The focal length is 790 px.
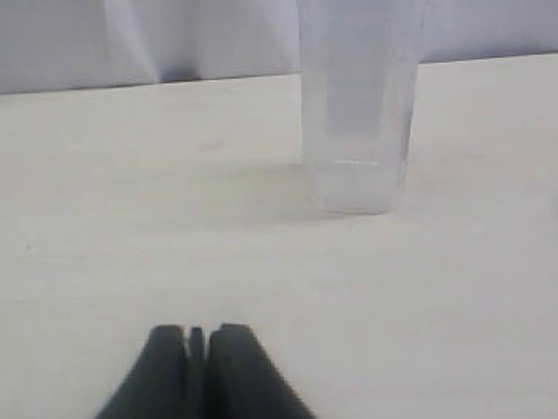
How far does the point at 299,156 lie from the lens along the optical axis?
0.559 metres

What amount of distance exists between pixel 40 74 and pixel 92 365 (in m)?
0.347

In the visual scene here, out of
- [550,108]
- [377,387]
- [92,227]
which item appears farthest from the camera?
[550,108]

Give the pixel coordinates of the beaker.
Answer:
(359, 58)

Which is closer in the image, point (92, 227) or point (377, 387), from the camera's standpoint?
point (377, 387)

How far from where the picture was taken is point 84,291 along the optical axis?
43.4 centimetres

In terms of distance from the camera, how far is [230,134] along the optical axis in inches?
23.21

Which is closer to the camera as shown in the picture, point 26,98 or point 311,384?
point 311,384

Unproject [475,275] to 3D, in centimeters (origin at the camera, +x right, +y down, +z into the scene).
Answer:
(10.6, 3.6, 44.3)

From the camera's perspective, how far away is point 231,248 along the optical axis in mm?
466

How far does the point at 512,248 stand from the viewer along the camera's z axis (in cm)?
46.4

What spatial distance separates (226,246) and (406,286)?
10.7cm

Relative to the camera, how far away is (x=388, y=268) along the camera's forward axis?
44.8cm

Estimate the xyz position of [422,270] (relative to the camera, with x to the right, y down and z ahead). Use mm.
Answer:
(79, 34, 446)

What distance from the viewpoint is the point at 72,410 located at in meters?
0.360

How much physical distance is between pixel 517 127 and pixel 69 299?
346mm

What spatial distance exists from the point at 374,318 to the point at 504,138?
0.223 m

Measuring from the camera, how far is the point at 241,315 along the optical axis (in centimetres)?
41.4
